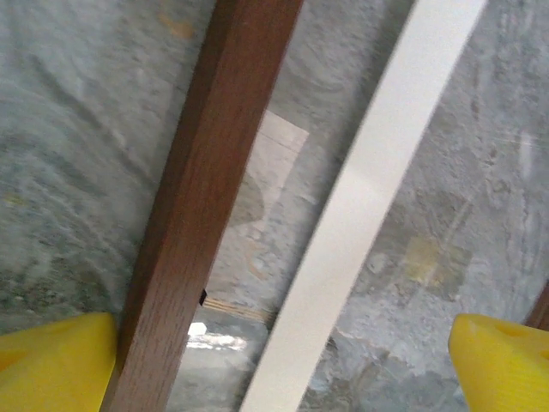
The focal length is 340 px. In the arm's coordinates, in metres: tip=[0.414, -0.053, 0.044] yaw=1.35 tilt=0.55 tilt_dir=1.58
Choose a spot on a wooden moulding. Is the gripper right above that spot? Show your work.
Wooden moulding: at (249, 33)
Where the gripper would land: (241, 285)
Error right in the image ≈ -0.002 m
Error up in the image ≈ 0.075 m
Image right, in the arm's axes = (cos(yaw), sin(yaw)) = (cos(1.35), sin(1.35)) = (0.219, 0.976)
Image up, in the arm's axes = (-sin(yaw), cos(yaw)) = (-0.976, 0.219)
Move = error right × image right + error up × image up = -0.002 × (0.219, 0.976) + 0.075 × (-0.976, 0.219) = (-0.074, 0.014) m
Goal = tip + move = (0.414, -0.053) + (-0.074, 0.014) = (0.340, -0.039) m
Distance to move = √((-0.074)² + 0.014²) = 0.075 m
Lined up (within 0.02 m)? 0.075 ≥ 0.02, so no
